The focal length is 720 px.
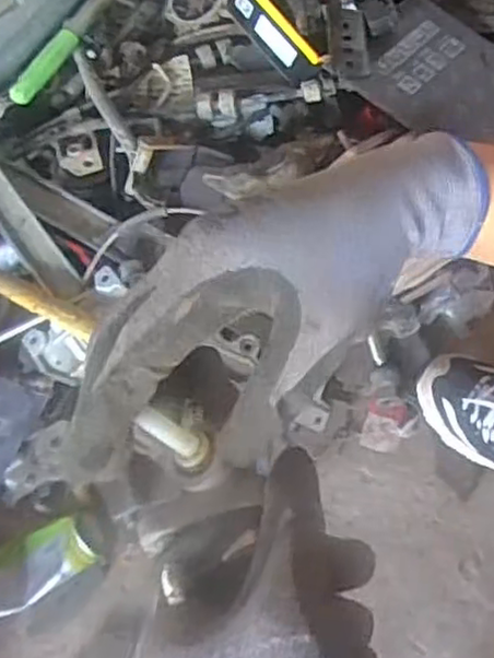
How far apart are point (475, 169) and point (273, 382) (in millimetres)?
115

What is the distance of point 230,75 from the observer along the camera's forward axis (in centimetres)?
98.4

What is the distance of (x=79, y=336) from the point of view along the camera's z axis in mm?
864

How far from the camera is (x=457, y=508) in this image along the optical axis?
0.80 metres

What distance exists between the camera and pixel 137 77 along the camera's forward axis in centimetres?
98.5

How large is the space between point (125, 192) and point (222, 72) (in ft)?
0.77

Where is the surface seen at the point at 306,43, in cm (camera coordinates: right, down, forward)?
(7.6, -37.0, 87.9)

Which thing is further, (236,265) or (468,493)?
(468,493)

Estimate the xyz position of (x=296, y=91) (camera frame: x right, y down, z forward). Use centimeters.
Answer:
(6.7, -32.4, 93.7)

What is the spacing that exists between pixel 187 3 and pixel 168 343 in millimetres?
864

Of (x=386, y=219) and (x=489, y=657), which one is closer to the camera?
(x=386, y=219)

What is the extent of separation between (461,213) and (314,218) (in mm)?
65

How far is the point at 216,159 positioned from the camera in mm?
936

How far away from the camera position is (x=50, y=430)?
34.30 inches

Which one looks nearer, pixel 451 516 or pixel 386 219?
pixel 386 219

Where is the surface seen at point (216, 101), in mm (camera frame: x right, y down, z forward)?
(-40, -305, 931)

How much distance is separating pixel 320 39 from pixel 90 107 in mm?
333

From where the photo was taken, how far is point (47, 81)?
0.98 meters

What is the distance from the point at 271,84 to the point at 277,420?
0.78 metres

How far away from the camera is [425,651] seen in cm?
75.3

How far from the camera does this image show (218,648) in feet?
0.84
